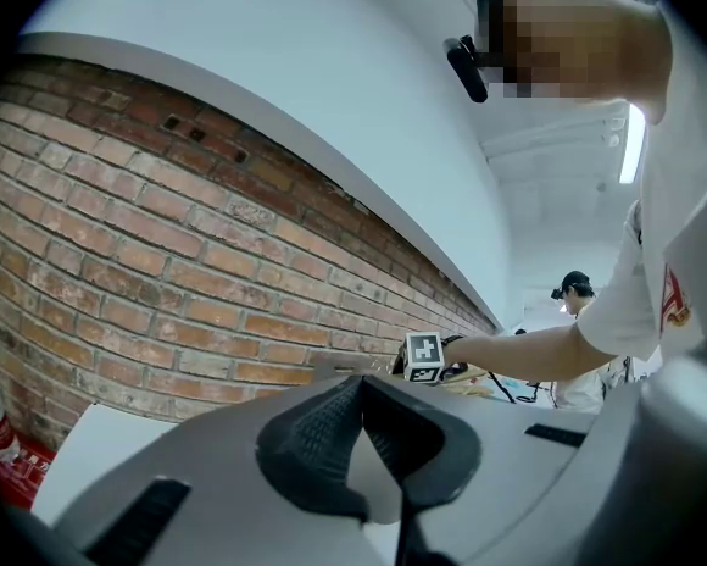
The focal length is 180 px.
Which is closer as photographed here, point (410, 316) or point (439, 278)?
point (410, 316)

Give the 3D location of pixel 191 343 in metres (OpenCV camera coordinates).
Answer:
(-0.335, 0.123, 0.302)

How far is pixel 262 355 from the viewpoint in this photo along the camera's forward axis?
398 millimetres

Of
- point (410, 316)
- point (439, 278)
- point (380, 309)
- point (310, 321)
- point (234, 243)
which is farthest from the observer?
point (439, 278)

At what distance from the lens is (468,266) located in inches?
33.66

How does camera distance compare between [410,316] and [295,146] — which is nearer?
[295,146]

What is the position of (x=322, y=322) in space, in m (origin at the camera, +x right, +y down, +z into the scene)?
(-0.086, 0.110, 0.501)

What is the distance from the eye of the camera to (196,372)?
0.30m

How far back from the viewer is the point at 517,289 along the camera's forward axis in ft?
6.97

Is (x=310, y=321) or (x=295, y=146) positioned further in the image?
(x=310, y=321)

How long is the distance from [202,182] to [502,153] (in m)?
2.14

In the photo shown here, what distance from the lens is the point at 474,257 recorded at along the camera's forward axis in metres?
0.93

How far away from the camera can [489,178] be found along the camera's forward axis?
131.8 cm

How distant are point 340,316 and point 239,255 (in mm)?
316

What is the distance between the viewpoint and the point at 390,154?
455mm

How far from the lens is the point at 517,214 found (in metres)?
2.06

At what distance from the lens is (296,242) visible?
1.477 ft

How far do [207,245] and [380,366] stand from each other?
65.7cm

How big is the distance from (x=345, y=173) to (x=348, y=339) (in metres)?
0.47

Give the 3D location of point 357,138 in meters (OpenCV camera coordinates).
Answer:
(0.008, -0.350, 0.381)

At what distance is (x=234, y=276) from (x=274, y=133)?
328 millimetres

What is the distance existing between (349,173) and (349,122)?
0.422 feet

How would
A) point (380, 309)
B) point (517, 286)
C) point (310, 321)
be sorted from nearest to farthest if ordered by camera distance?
1. point (310, 321)
2. point (380, 309)
3. point (517, 286)
